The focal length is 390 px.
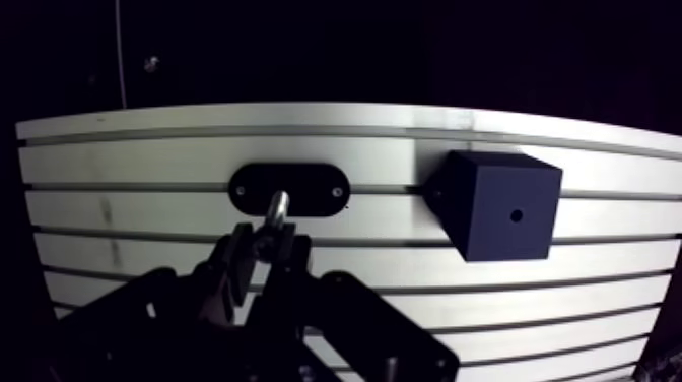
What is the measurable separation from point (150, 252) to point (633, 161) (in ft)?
1.680

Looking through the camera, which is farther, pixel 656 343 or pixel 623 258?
pixel 656 343

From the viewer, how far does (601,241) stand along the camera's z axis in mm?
355

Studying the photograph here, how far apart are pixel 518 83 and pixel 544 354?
315 millimetres

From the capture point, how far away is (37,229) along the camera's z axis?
354 millimetres

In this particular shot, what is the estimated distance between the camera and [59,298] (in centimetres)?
37.4

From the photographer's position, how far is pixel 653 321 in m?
0.385

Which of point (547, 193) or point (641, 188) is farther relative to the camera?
point (641, 188)

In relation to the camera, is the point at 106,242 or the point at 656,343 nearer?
the point at 106,242

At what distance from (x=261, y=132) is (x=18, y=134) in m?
0.289

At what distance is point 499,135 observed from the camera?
327 millimetres

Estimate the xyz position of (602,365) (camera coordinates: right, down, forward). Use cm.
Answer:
(36.0, 22.2, 40.3)

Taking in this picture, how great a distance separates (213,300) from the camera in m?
0.114

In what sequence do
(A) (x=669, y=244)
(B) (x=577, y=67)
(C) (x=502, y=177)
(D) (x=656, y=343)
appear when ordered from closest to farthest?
1. (C) (x=502, y=177)
2. (B) (x=577, y=67)
3. (A) (x=669, y=244)
4. (D) (x=656, y=343)

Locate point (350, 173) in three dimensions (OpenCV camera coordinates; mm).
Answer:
(12, -24, 332)

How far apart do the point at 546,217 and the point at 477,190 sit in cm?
6.6

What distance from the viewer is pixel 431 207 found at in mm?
331

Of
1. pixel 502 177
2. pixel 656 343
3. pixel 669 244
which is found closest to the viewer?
pixel 502 177

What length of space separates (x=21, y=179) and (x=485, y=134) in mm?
493

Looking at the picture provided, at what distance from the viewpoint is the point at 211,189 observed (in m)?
0.341

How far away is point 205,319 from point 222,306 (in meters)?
0.024

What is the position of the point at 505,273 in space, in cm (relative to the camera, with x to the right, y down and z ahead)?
(17.0, 7.2, 36.1)

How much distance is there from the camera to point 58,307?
1.246 ft
